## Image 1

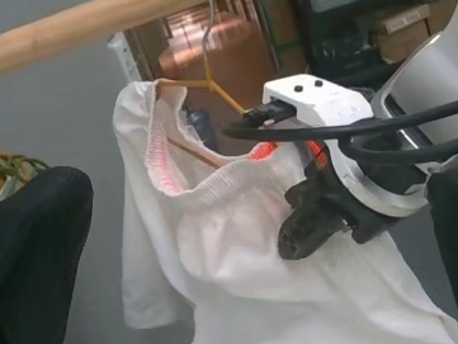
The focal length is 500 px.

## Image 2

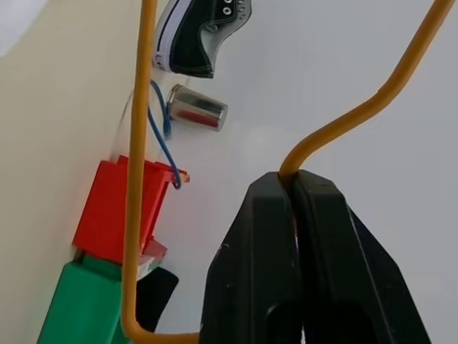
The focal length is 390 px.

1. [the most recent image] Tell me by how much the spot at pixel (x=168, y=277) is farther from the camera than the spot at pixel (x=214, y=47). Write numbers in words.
ten centimetres
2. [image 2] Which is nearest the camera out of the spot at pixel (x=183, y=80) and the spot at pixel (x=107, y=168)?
the spot at pixel (x=107, y=168)
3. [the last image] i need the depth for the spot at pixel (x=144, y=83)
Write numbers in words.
ten centimetres
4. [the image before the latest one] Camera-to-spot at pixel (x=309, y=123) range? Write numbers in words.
twenty-nine centimetres
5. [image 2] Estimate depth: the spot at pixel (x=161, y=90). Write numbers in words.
fifty-four centimetres
